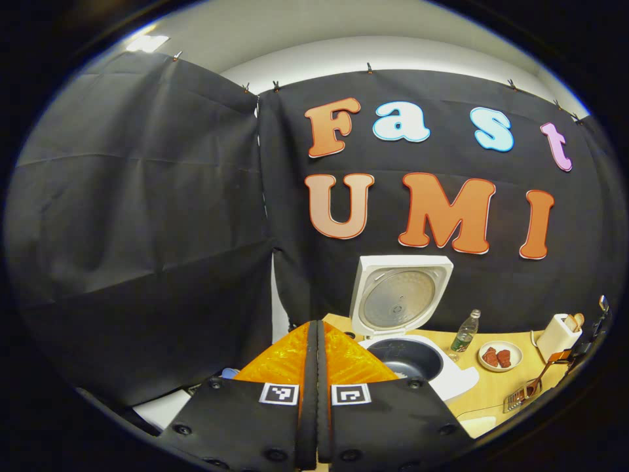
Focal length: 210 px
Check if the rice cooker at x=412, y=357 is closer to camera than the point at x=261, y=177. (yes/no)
yes
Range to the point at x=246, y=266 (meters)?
0.924 m
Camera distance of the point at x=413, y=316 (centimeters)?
46.0 cm
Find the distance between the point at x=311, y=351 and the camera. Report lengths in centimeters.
10.0 cm
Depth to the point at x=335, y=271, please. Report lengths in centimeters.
95.7 cm
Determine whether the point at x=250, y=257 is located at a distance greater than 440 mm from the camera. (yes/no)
yes
